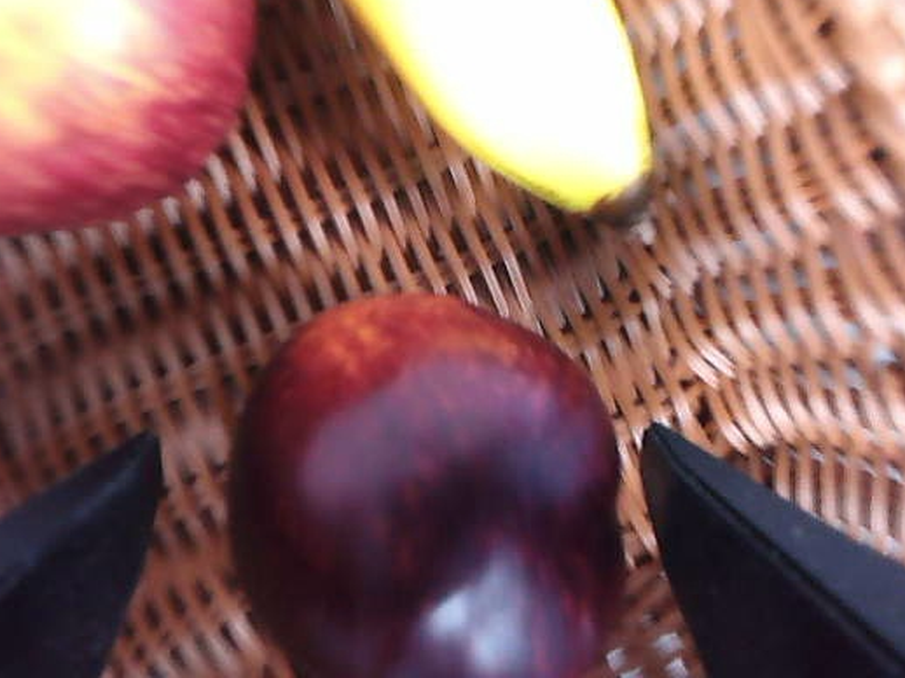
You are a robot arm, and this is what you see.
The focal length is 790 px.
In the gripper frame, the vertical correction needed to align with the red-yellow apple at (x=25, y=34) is 6.3 centimetres up.
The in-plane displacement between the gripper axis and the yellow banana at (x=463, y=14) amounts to 0.8 centimetres right and 6.4 centimetres up.
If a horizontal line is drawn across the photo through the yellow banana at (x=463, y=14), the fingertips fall below it.
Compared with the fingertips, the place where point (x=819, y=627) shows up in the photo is lower.
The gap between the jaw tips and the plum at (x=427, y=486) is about 2.2 centimetres.
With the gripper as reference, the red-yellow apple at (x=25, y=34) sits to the left.
